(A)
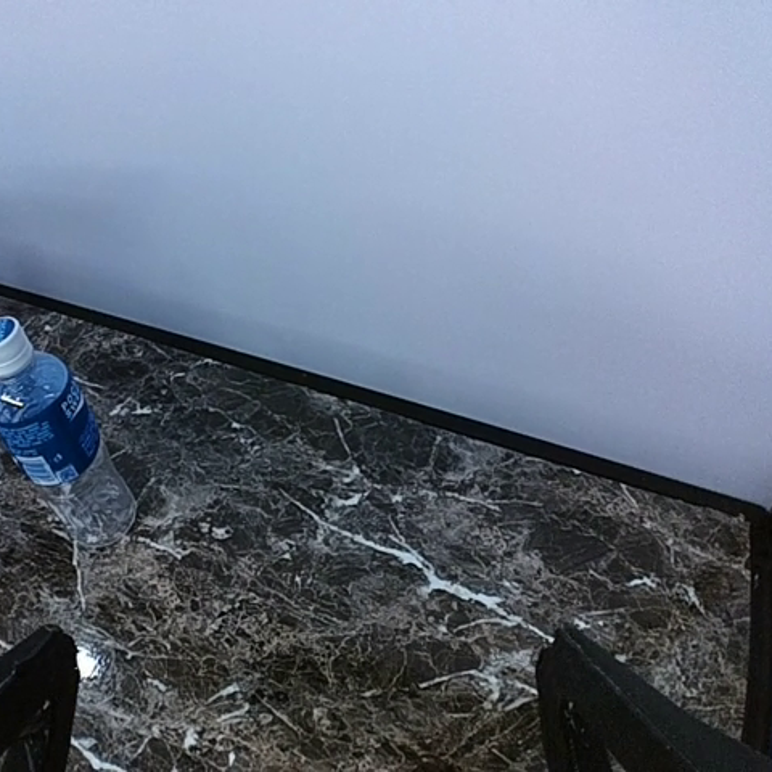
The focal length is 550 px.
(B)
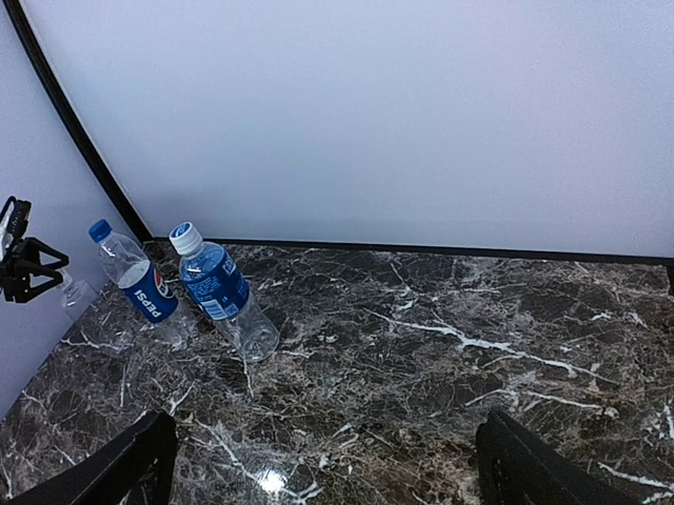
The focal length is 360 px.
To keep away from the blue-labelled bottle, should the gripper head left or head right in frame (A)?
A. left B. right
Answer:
B
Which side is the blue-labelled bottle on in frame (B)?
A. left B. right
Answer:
A
